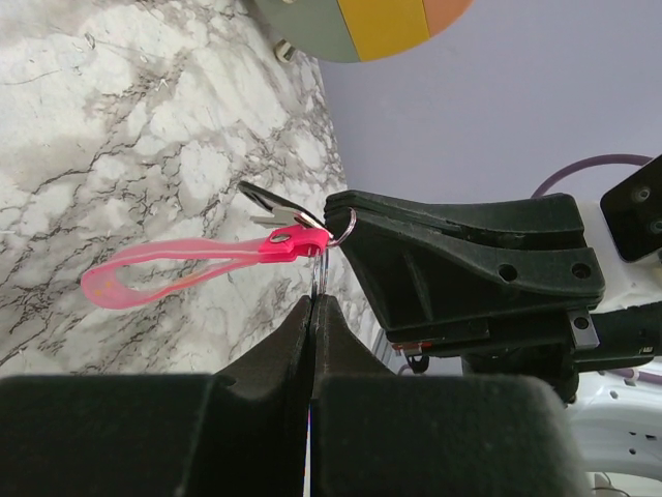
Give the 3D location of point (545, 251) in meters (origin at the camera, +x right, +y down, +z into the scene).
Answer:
(0.090, -0.001, 0.173)

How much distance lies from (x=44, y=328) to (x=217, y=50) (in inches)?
10.98

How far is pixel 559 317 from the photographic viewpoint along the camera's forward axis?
0.591 ft

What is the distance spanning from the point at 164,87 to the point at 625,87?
61.9 centimetres

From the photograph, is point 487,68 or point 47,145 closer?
point 47,145

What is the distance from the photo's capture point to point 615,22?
0.551 m

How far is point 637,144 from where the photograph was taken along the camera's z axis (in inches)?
23.27

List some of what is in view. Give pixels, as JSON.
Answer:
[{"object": "keyring", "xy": [187, 265]}, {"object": "key", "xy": [271, 207]}]

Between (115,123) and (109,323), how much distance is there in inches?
4.56

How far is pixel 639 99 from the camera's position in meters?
0.572

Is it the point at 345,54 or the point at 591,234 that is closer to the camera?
the point at 591,234

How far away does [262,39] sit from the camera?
44.9cm

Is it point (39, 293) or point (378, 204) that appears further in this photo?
point (39, 293)

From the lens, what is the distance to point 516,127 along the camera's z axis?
0.625 meters

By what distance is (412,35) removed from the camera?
43.9 cm

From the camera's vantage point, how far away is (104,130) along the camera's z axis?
0.746ft

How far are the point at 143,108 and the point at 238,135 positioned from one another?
11.6cm

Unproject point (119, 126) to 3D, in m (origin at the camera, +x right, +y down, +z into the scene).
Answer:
(-0.128, -0.075, 0.239)
